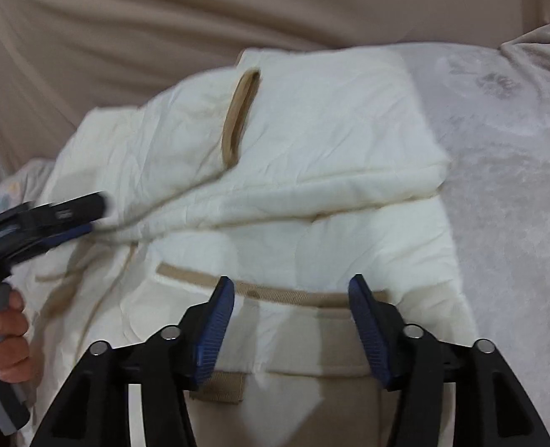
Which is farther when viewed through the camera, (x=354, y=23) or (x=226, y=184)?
(x=354, y=23)

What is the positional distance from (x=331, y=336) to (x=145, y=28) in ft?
1.55

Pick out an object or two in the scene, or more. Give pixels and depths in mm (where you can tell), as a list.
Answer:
- grey plush cover (541,230)
- patterned white sheet (6,192)
- cream quilted jacket (311,171): 164 mm
- tan-edged hem (290,293): 150 mm
- beige sheet (206,21): 292 mm

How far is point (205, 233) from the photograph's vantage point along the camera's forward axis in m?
0.18

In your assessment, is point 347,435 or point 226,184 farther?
point 226,184

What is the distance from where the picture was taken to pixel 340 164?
0.16 metres

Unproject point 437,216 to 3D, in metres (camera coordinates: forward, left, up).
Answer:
(0.141, -0.103, 0.004)

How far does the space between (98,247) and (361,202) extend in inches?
10.13

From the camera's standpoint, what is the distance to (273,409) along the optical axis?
0.359 feet

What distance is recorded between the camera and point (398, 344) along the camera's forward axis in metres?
0.07

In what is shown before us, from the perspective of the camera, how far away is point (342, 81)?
208mm

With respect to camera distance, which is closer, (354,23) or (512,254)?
(512,254)

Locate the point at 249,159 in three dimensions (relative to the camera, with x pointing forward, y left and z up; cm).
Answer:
(19.5, 2.0, 4.9)

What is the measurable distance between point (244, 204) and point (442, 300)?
0.439 ft

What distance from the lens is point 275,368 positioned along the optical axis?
12.5 centimetres

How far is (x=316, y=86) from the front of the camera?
21.4cm

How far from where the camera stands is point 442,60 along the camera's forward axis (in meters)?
0.24

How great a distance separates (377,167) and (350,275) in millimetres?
67
